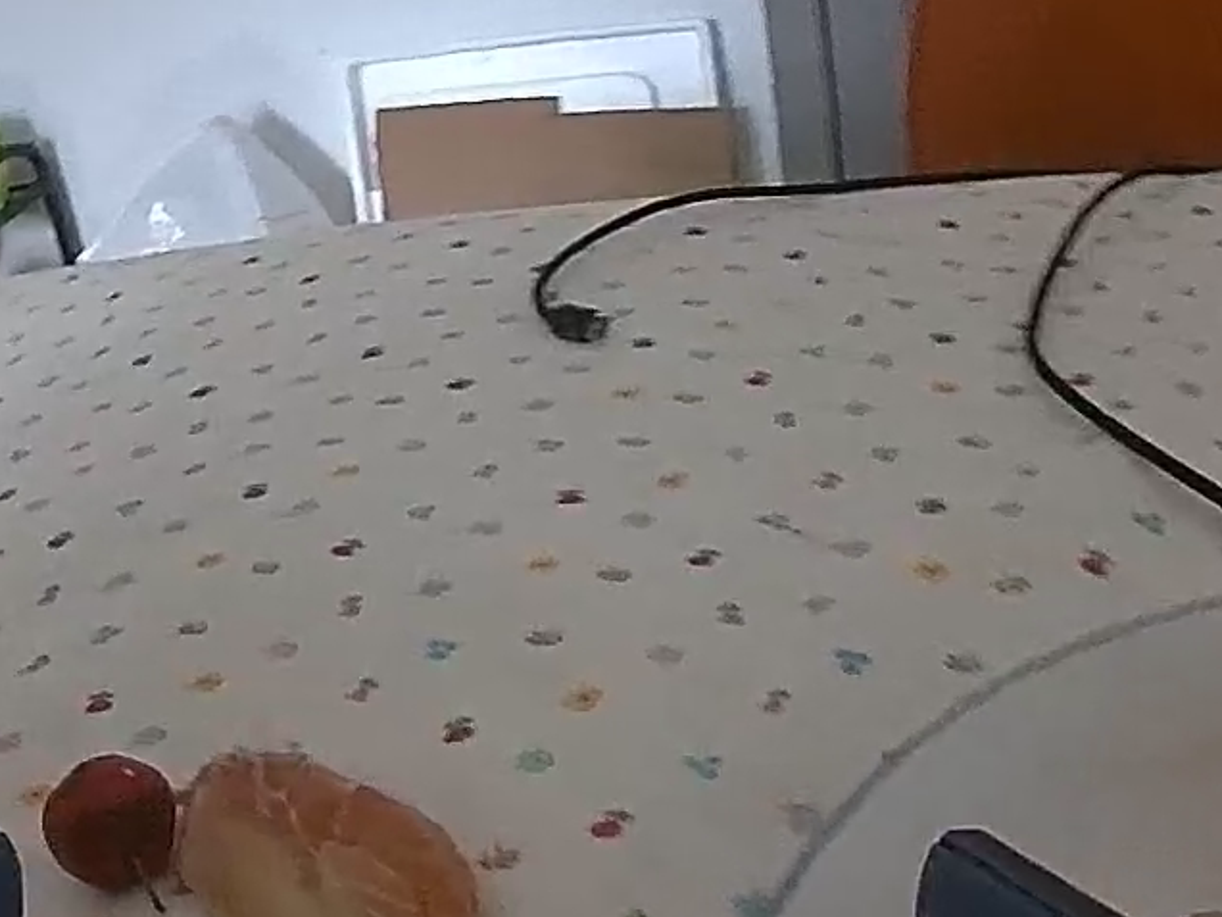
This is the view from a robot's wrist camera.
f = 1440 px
Q: Does dragging the small red fruit seen at (110,821) leftward take it away from the middle of the image?
A: yes
Q: For someone being photographed and looking back at this camera, is the small red fruit seen at (110,821) on their right or left?
A: right
